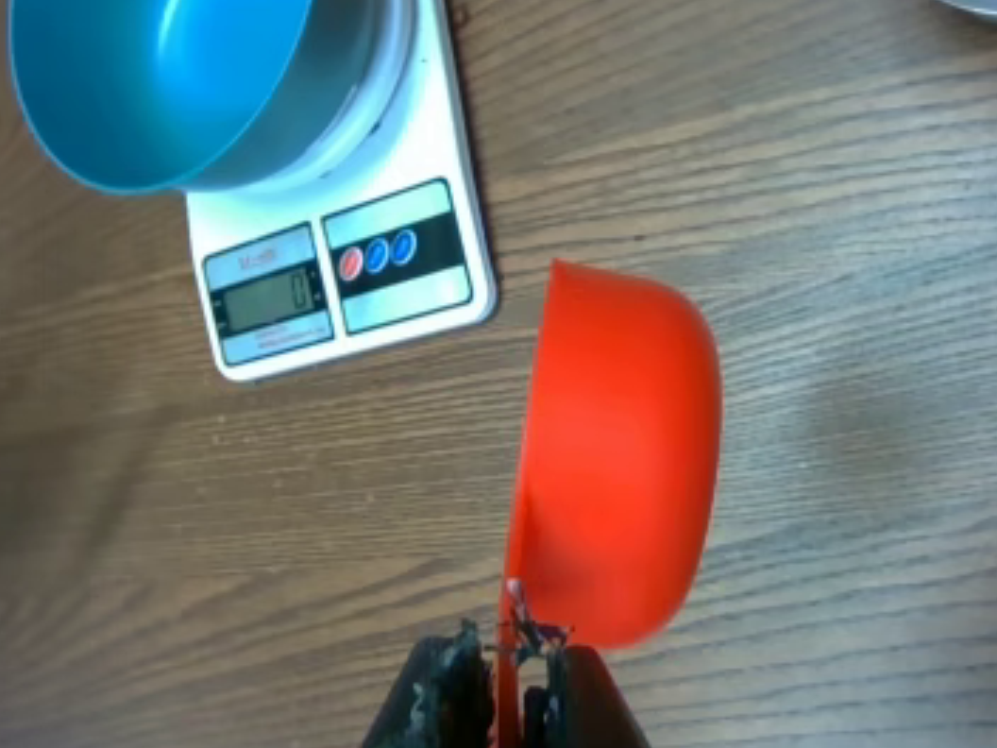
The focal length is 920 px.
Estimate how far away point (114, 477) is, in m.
0.495
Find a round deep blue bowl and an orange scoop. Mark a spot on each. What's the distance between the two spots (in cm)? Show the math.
Round deep blue bowl: pixel (188, 1), depth ≈ 43.0 cm
Orange scoop: pixel (621, 417), depth ≈ 12.3 cm
Gap across the image ≈ 24.8 cm
Depth gap = 43.0 − 12.3 = 30.7 cm
Distance = √(gap across the image² + depth gap²) = √(24.8² + 30.7²) = 39.5 cm
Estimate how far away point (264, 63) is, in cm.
41.4
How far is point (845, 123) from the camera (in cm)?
34.3
